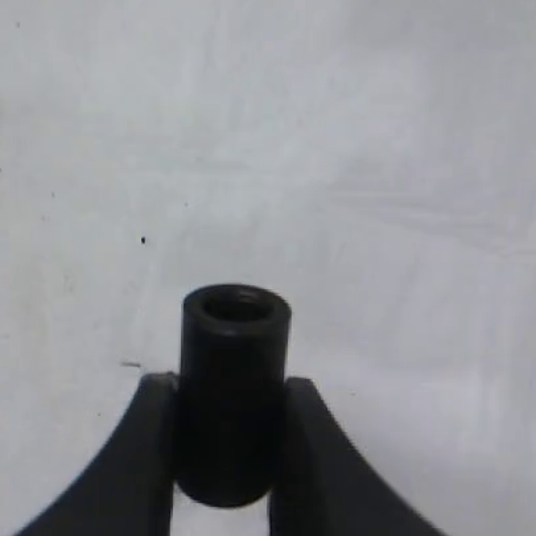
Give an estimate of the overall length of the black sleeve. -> My estimate is 39 mm.
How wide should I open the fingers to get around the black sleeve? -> I'd put it at 17 mm.
